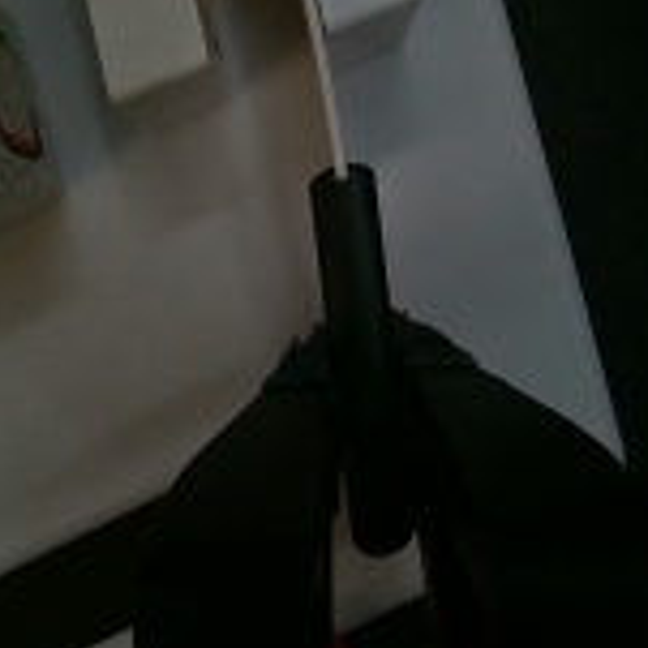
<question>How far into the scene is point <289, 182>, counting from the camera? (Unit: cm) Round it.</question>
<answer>Roughly 16 cm</answer>
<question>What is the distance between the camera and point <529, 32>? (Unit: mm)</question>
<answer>Roughly 163 mm</answer>
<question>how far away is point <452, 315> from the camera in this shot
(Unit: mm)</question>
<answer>Roughly 165 mm</answer>
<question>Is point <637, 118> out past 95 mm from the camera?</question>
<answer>Yes</answer>
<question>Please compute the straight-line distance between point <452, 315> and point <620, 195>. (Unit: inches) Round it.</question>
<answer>Roughly 2 in</answer>
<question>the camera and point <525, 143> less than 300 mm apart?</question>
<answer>Yes</answer>
